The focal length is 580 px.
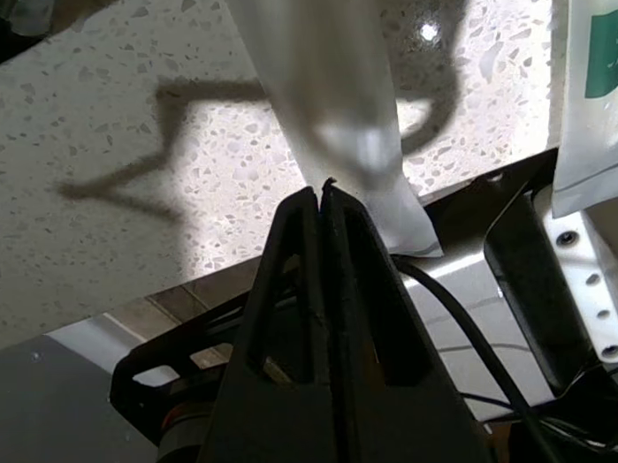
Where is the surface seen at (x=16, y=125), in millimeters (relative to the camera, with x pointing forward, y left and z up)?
(182, 96, 35)

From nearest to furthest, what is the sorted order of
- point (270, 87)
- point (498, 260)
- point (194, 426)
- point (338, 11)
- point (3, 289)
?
point (338, 11)
point (270, 87)
point (3, 289)
point (498, 260)
point (194, 426)

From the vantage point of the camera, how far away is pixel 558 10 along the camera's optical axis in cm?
16.9

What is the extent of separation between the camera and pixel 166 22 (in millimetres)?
160

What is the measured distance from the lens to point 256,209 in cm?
22.2

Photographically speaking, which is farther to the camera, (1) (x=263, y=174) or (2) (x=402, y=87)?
(1) (x=263, y=174)

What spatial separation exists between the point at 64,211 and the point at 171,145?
2.19 inches

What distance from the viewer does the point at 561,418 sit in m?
0.42

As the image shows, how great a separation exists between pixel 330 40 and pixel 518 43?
0.199 ft

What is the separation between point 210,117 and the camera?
18.6 centimetres

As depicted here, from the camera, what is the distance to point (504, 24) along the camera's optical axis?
0.17 metres

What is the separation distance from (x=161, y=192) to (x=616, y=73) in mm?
152

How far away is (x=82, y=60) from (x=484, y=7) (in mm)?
118

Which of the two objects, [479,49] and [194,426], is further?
[194,426]

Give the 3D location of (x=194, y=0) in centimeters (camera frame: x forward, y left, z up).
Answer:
(15.6, 3.2, 6.4)

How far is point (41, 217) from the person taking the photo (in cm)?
21.5

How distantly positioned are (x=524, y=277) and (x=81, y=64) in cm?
26.5

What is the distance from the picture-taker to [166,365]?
395mm

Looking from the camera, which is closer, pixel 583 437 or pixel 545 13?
pixel 545 13

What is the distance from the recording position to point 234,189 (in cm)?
21.2

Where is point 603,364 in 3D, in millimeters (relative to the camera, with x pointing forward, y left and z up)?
(385, -192, -87)

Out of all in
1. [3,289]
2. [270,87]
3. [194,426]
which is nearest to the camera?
[270,87]

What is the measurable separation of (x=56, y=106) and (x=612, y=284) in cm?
28.4
